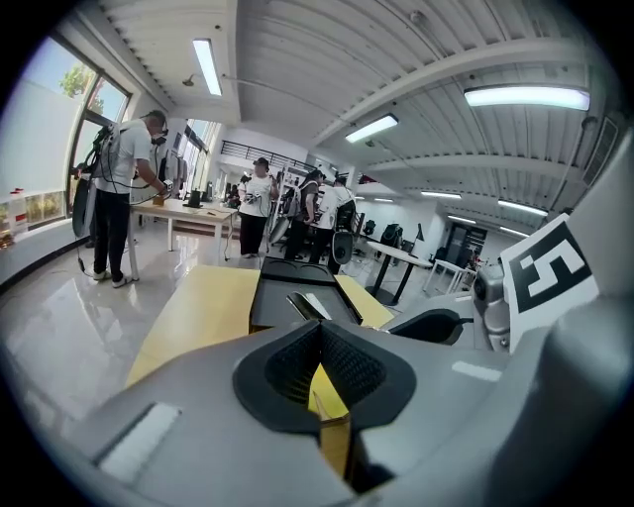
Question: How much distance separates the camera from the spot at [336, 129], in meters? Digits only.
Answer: 3.857

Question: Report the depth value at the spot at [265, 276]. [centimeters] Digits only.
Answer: 51.5

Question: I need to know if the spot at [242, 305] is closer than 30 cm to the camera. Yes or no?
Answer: No.

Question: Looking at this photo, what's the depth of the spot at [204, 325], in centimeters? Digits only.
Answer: 35.1

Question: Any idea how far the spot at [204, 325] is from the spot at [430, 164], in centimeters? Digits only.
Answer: 634.8

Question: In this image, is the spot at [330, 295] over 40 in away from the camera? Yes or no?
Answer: No.

